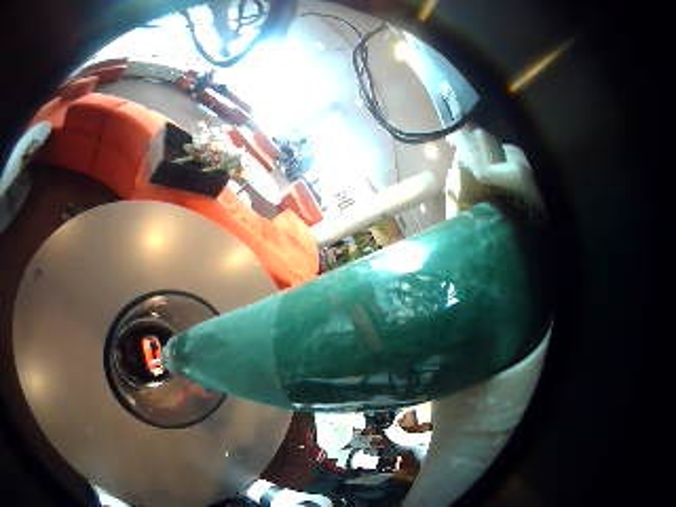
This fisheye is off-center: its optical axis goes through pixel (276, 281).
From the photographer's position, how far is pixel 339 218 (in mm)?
2868

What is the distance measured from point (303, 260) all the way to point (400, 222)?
469.9cm

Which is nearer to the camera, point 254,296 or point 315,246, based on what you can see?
point 254,296

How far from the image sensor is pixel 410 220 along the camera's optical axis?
3.672m

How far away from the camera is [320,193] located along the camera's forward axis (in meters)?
4.858

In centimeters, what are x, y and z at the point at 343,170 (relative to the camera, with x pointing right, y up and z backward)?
(215.6, 350.6, -406.9)

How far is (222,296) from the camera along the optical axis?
1.530 ft

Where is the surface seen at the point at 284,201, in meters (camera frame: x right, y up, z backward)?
(0.199, 1.660, -3.070)

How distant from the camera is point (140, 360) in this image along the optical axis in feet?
0.609

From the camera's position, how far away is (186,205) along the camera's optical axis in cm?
61.4

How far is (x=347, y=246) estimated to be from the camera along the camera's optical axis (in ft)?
13.174

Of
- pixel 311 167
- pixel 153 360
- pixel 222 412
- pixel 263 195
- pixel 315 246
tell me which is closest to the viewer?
pixel 153 360

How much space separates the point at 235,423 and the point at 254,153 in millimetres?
3523

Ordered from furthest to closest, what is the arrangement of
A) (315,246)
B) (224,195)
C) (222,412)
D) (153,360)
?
(315,246)
(224,195)
(222,412)
(153,360)

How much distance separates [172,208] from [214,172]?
0.419m

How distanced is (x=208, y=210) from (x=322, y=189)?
5.269m

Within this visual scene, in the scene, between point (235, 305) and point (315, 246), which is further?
point (315, 246)

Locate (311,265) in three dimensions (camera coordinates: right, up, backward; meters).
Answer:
(0.538, 0.238, -2.255)

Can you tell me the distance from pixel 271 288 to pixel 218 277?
26.3cm

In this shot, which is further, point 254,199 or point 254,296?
point 254,199

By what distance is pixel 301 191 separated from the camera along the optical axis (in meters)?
3.189

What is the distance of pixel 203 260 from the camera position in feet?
1.490

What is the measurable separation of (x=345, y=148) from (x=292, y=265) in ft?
15.092
